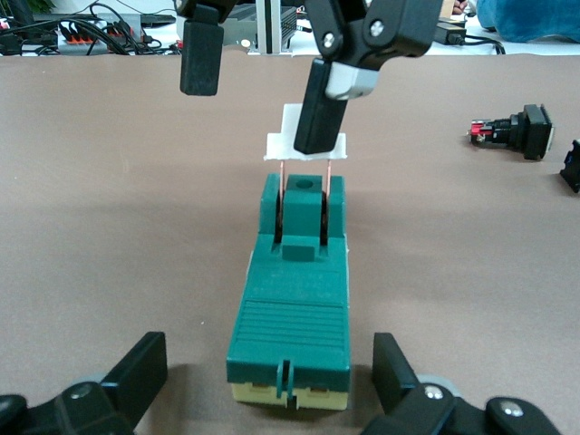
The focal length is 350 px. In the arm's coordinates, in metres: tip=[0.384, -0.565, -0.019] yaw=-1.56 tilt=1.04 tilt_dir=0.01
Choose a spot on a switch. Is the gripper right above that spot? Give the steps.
Switch: at (293, 304)
Going straight down, the gripper lands at: (270, 354)
Gap right in the image ≈ 0.011 m
Gap up in the image ≈ -0.005 m, ignoring height (the point only appears above the landing spot because of the viewpoint)
Image right, in the arm's axes = (cos(yaw), sin(yaw)) = (cos(-1.56), sin(-1.56)) = (0.011, -1.000)
Image up, in the arm's axes = (-sin(yaw), cos(yaw)) = (1.000, 0.011)
Move = gap right × image right + gap up × image up = 0.011 × (0.011, -1.000) + (-0.005) × (1.000, 0.011) = (-0.005, -0.011) m
Target = tip + move = (0.384, -0.565) + (-0.005, -0.011) = (0.379, -0.576) m
Length of the move = √((-0.005)² + (-0.011)²) = 0.012 m
Lined up (within 0.02 m)? 0.012 < 0.02, so yes
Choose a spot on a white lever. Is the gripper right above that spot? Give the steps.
White lever: at (279, 136)
Going straight down, the gripper lands at: (270, 354)
Gap right in the image ≈ 0.005 m
Gap up in the image ≈ 0.075 m
Image right, in the arm's axes = (cos(yaw), sin(yaw)) = (cos(-1.56), sin(-1.56)) = (0.011, -1.000)
Image up, in the arm's axes = (-sin(yaw), cos(yaw)) = (1.000, 0.011)
Move = gap right × image right + gap up × image up = 0.005 × (0.011, -1.000) + 0.075 × (1.000, 0.011) = (0.075, -0.004) m
Target = tip + move = (0.384, -0.565) + (0.075, -0.004) = (0.459, -0.569) m
Length of the move = √(0.075² + (-0.004)²) = 0.075 m
Lined up (within 0.02 m)? 0.075 ≥ 0.02, so no
